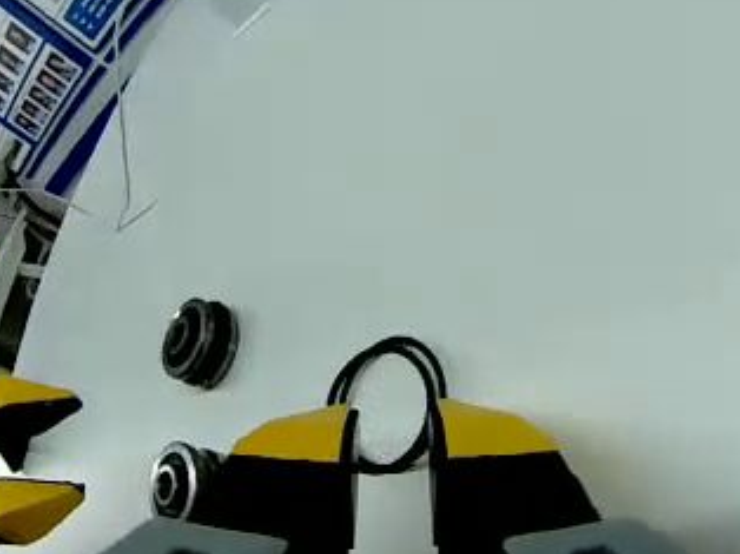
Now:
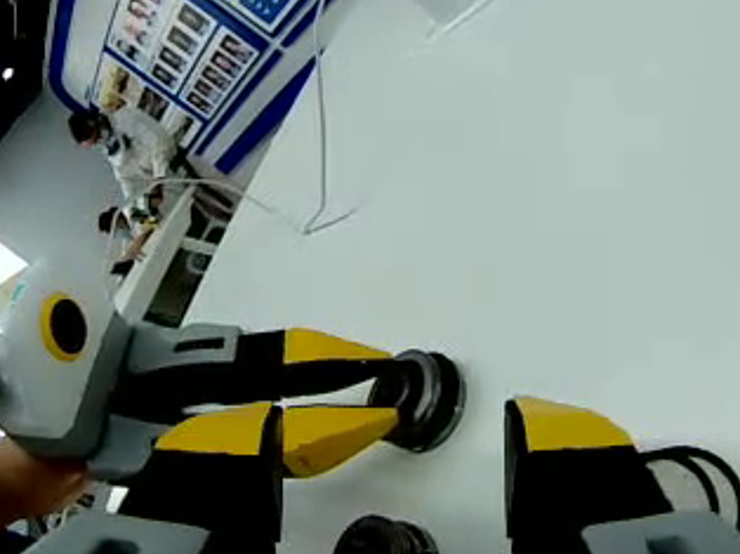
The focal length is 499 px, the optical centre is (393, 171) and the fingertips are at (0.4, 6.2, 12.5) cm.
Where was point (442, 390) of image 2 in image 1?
[216, 331]
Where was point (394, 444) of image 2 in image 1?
[181, 380]
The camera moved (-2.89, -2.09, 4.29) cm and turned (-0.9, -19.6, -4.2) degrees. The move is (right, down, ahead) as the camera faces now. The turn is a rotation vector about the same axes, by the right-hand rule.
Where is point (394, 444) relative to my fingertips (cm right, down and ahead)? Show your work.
Same point in image 1: (181, 380)
Lens distortion: noticeable, but triangulation still works here
Corrected for the turn = (181, 380) rotated by (0.9, 19.6, 4.2) degrees = (351, 345)
Parallax in y = 345 - 444 = -99 px
Pixels from centre = 345 - 171 = 174 px
Depth = (focal length · move down - pixels from centre · move ahead) / parallax = (499 · (-2.09) - 174 · 4.29) / (-99) = (-1042.91 - 746.46) / (-99) = -1789.37 / (-99) = 18.1 cm
Right of the camera ≈ 0.0 cm
Down from the camera ≈ 11.1 cm
From the fingertips = (right, down, depth) - fingertips = (0.0, 11.1, 18.1) - (0.4, 6.2, 12.5) = (-0.4, 4.9, 5.6) cm
Between the fingers? no
